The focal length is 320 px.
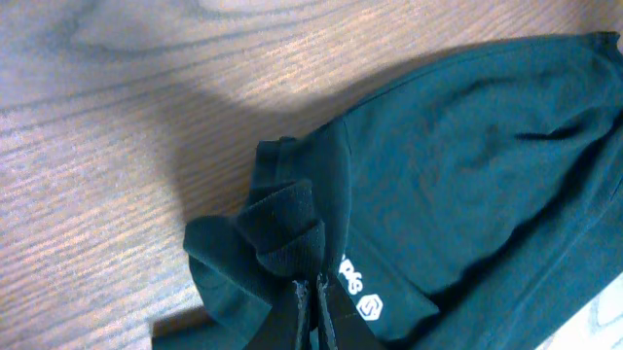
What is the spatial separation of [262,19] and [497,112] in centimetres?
24.1

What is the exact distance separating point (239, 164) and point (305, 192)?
14.4 cm

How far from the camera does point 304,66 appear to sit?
0.265 metres

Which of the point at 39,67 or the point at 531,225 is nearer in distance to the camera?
the point at 39,67

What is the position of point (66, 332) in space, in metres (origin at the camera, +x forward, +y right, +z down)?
(0.208, -0.164, 0.105)

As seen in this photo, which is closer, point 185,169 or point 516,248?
point 185,169

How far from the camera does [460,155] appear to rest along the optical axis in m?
0.299

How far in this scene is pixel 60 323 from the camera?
8.17 inches

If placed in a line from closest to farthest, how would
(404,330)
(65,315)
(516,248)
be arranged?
(65,315) < (404,330) < (516,248)

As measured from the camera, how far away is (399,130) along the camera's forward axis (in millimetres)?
284

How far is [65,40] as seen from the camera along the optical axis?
21.8cm

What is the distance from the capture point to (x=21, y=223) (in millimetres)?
205

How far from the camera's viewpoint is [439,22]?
0.307 meters

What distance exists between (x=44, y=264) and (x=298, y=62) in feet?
0.764

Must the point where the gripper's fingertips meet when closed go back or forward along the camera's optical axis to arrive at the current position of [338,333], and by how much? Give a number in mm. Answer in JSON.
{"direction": "back", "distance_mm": 36}

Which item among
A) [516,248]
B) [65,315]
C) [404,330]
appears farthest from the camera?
[516,248]

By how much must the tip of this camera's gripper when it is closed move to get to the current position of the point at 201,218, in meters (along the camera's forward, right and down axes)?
(0.135, -0.081, -0.002)

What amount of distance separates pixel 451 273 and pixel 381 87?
17.9 centimetres

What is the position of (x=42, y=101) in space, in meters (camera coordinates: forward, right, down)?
(0.212, -0.184, -0.050)

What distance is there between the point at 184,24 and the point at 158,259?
6.96 inches

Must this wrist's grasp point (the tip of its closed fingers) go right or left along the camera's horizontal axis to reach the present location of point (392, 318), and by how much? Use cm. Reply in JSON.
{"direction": "right", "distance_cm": 6.6}

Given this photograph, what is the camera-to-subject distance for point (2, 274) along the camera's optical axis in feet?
0.658

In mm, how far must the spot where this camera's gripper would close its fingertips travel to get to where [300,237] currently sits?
17

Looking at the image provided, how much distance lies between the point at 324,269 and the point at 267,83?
188 millimetres

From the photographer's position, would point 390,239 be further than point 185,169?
Yes

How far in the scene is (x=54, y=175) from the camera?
0.694 feet

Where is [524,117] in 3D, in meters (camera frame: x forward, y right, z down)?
(0.319, 0.214, -0.059)
